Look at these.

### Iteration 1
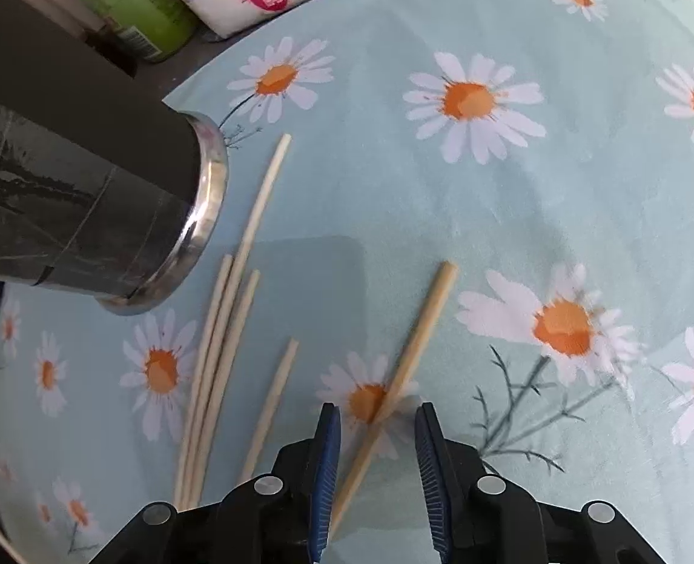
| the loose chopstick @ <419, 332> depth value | 0.130 m |

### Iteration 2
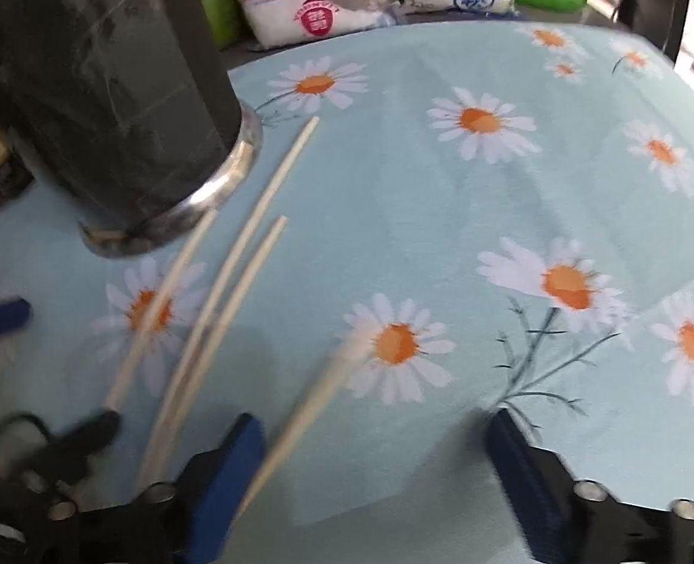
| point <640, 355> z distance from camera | 0.117 m |
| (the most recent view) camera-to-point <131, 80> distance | 0.100 m |
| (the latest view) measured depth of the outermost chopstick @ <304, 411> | 0.123 m |
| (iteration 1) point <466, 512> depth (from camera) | 0.066 m |
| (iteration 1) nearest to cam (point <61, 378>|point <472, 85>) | point <472, 85> |
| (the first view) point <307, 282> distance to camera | 0.147 m |
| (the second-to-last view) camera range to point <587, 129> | 0.124 m |
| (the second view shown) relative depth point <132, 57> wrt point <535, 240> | -0.050 m |
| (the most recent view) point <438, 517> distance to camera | 0.102 m |
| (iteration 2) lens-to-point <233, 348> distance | 0.136 m |
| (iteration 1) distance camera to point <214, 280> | 0.161 m |
